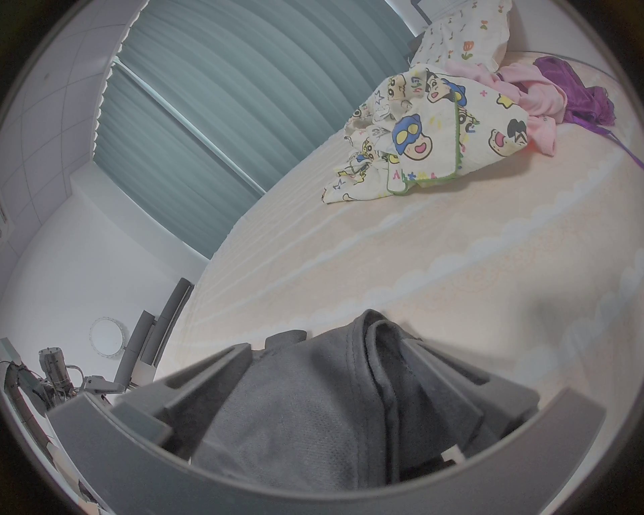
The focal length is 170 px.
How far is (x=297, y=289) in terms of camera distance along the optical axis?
210mm

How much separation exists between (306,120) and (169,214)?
2.001m

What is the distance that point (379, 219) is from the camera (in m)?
0.184

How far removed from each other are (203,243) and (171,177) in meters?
0.967

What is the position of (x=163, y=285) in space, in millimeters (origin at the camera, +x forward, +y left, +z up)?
(1750, 2047, -351)

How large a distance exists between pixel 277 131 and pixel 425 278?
60.58 inches

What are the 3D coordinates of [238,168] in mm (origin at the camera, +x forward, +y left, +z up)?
(1396, 762, 823)

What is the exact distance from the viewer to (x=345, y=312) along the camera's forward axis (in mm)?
143

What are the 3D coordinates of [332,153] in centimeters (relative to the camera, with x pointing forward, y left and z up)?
(56.5, -4.0, 37.4)

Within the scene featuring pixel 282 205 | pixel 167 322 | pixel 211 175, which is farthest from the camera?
pixel 167 322

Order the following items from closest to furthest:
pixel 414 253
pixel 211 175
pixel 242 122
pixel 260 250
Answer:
pixel 414 253, pixel 260 250, pixel 242 122, pixel 211 175

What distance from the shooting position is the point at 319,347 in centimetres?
11.6

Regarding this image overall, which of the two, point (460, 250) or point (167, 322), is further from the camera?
point (167, 322)

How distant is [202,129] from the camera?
43.80 inches

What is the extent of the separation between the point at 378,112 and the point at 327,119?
1227 mm

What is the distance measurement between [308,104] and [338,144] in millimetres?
815

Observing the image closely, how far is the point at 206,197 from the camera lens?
161.4cm

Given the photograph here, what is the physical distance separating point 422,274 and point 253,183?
5.666ft

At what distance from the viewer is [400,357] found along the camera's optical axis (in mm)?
83

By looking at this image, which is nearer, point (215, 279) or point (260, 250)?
point (260, 250)

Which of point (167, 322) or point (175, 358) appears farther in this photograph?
point (167, 322)

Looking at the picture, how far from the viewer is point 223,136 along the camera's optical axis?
1.181 meters

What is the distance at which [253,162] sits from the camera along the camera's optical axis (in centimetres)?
136.9
